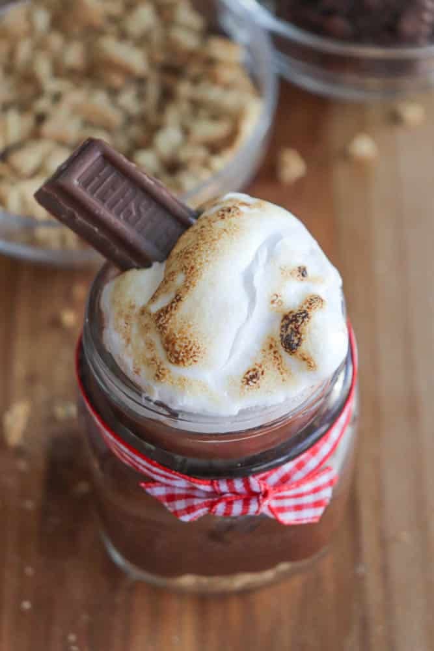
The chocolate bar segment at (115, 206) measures 0.9 inches across.
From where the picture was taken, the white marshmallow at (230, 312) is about 13.3 inches away.
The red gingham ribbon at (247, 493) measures 2.3 inches across.
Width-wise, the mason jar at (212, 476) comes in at 2.8 inches.
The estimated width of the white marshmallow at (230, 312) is 2.4 inches.
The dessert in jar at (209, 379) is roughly 2.8 inches across.
